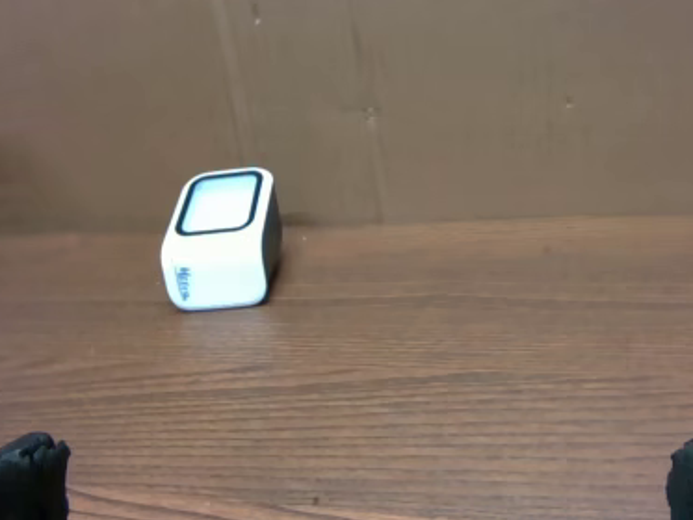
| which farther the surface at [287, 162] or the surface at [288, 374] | the surface at [287, 162] |
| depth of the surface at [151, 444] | 39.3 cm |
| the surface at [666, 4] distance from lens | 49.0 cm |
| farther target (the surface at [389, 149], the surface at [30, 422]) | the surface at [389, 149] |
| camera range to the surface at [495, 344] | 42.8 cm |
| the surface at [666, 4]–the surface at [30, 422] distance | 59.6 cm |
